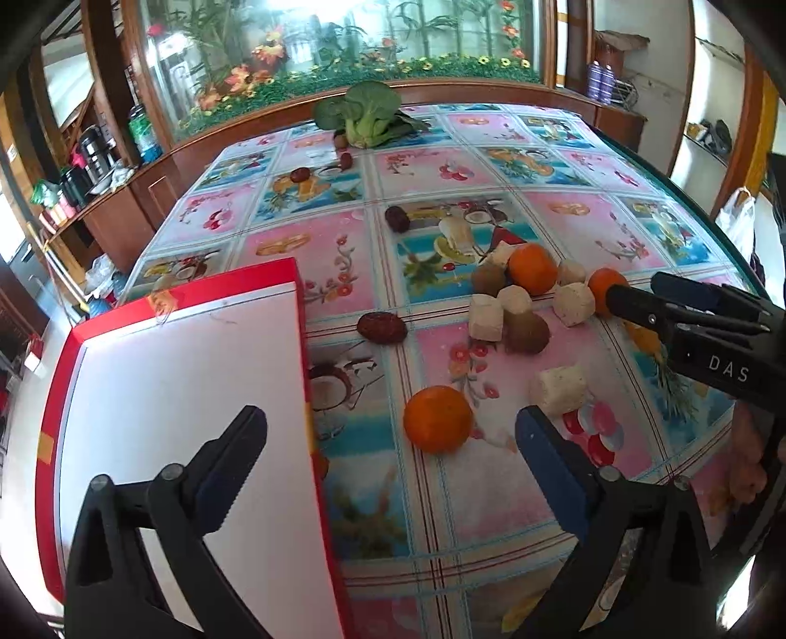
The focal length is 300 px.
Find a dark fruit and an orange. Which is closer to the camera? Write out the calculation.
Dark fruit: at (380, 327), depth: about 17.7 cm
Orange: at (437, 416), depth: about 12.7 cm
Comparison: 12.7 < 17.7
Closer: orange
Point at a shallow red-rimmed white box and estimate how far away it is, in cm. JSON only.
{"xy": [140, 391], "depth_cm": 16.3}
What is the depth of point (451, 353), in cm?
17.4
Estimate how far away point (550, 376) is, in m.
0.134
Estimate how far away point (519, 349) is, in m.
0.160
